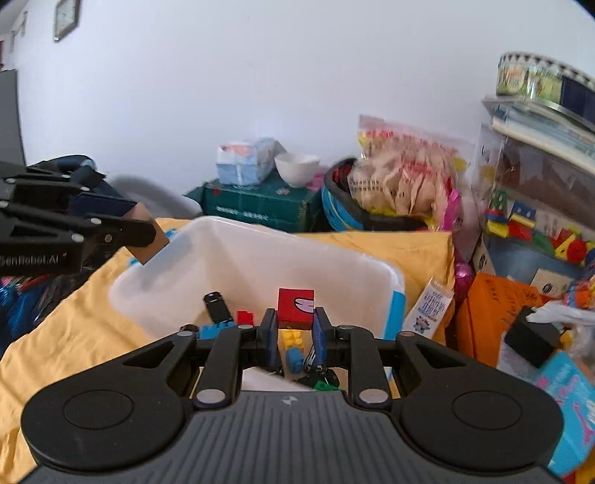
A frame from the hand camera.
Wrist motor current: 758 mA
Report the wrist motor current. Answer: The wrist motor current is 758 mA.
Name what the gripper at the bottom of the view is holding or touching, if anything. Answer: a red block
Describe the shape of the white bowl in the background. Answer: It is round, with an open top and sides that narrow towards the base.
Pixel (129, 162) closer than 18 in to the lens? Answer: no
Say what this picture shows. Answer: A black gripper holds a small block in front of a white bin of toy bricks on a yellow cloth, with boxes, bags and other household items behind it.
